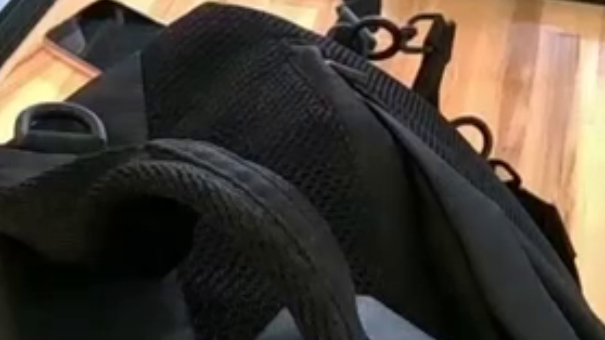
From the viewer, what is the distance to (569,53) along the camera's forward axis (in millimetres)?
568

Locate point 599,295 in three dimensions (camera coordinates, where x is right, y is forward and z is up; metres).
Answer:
(0.176, 0.420, -0.075)

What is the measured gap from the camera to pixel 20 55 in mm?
588

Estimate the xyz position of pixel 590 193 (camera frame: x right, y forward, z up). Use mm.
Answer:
(190, 473, -16)

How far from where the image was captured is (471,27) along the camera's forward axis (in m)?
0.592

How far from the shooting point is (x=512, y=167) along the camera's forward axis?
48.8 cm

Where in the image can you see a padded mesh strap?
(295, 284)

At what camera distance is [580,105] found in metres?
0.528

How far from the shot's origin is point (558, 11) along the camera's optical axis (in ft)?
1.980

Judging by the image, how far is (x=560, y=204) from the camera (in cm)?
46.8

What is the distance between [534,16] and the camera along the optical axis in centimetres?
60.0
